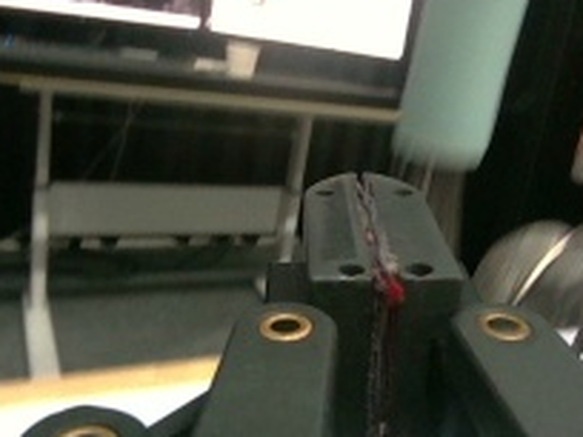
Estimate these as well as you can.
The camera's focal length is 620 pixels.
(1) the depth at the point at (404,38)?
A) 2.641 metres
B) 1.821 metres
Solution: B
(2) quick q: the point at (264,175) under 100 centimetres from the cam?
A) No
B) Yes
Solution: A
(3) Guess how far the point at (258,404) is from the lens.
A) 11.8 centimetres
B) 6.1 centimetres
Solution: B
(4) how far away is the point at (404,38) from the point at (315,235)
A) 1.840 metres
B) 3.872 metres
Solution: A
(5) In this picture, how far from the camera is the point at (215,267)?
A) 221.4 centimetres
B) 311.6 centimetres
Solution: A
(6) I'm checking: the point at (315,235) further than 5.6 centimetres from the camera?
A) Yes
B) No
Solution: A
